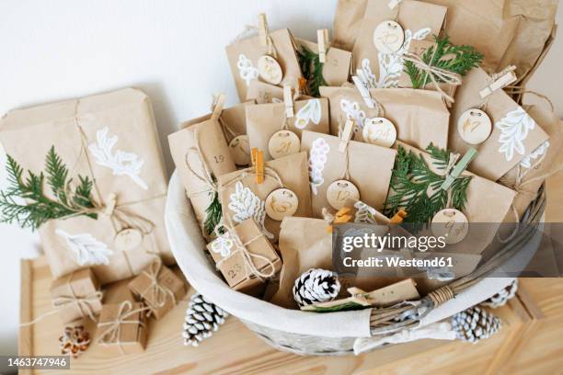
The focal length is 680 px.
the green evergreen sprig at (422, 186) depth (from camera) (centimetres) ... 86.5
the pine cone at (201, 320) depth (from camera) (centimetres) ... 95.2
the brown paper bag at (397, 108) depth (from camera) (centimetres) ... 87.4
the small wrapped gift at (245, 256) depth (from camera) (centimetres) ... 82.9
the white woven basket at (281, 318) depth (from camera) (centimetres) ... 76.9
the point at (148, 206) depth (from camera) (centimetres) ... 97.8
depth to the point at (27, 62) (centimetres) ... 88.7
